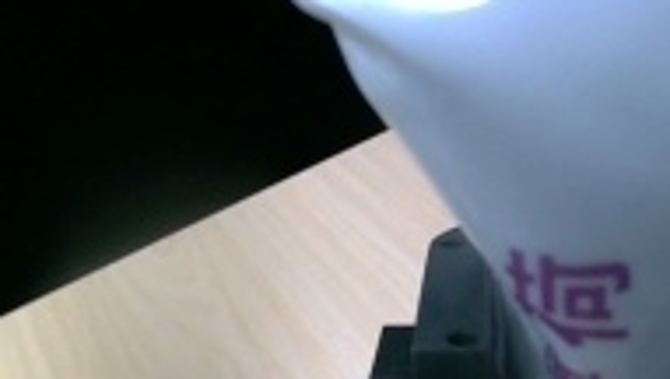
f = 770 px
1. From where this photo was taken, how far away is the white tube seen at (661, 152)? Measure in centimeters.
~4.9 centimeters
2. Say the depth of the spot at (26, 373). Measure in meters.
~0.548 meters
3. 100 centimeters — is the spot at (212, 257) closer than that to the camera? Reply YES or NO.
YES
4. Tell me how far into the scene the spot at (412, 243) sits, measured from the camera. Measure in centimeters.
~54.8 centimeters
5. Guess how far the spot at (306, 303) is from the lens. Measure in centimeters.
~52.6 centimeters
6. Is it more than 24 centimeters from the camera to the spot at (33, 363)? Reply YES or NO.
YES
